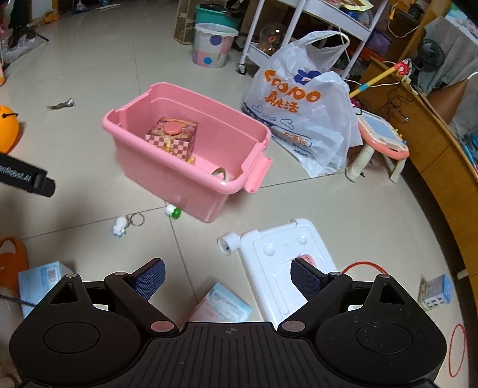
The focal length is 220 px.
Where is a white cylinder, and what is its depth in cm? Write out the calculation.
Position in the image: (229, 243)
Edge pixels: (225, 234), (234, 250)
Span in the image = sqrt((234 - 225)**2 + (250 - 234)**2) = 18 px
True span ~ 3.4 cm
Depth = focal length * true span / span in the image = 220 * 3.4 / 18 = 41.6 cm
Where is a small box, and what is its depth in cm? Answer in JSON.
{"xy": [173, 135], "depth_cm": 39.1}
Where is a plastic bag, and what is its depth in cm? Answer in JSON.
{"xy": [294, 95], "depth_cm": 51.3}
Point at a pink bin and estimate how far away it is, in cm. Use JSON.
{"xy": [233, 142], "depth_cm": 45.7}
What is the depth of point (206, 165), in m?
0.52
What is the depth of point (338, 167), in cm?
60.2
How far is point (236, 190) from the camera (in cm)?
31.4
